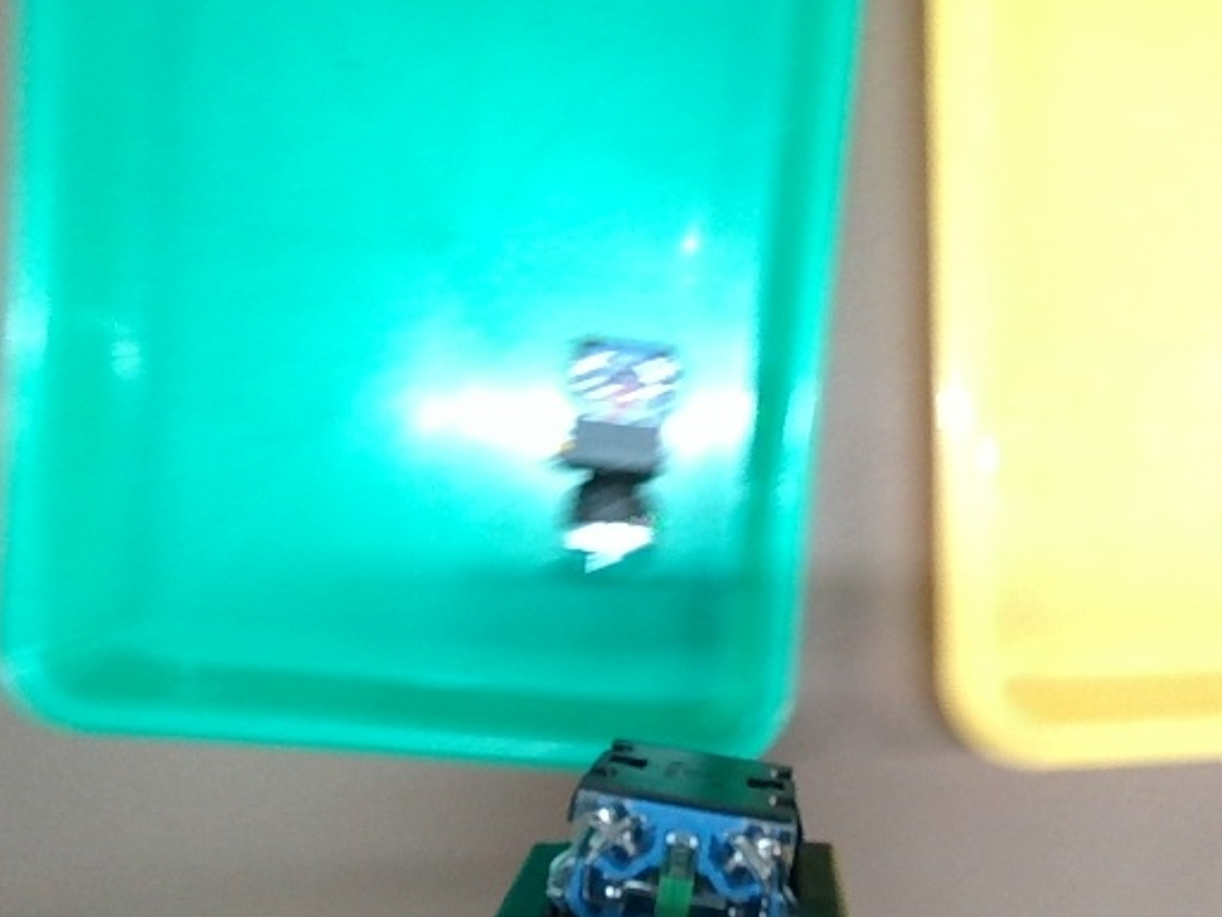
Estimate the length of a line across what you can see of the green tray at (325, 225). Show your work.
Actual size ≈ 25.2 cm
Edges: (6, 343), (817, 381)
Size in pixels = √((817 − 6)² + (381 − 343)²) = 812 px
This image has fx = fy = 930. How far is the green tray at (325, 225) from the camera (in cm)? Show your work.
Distance = focal length × actual size / size in pixels = 930 × 25.2 / 812 = 28.9 cm
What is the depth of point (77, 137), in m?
0.286
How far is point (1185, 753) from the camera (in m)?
0.324
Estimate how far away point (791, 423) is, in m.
0.306
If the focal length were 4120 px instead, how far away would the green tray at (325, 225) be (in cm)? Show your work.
Distance = focal length × actual size / size in pixels = 4120 × 25.2 / 812 = 127.9 cm
